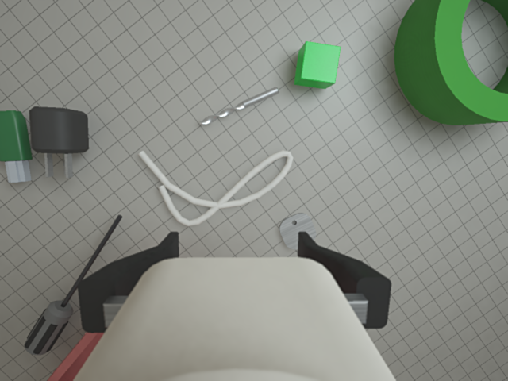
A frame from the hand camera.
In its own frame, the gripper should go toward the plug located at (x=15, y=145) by 153 mm to the left and 50 mm up.
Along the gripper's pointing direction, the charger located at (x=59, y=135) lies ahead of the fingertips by 41 mm.
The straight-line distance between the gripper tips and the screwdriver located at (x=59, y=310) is 161 mm.
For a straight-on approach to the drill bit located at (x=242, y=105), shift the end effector 3 mm to the right and 78 mm up.
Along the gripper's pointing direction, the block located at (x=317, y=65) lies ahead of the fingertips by 58 mm.
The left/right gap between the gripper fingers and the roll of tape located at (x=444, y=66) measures 127 mm to the right.
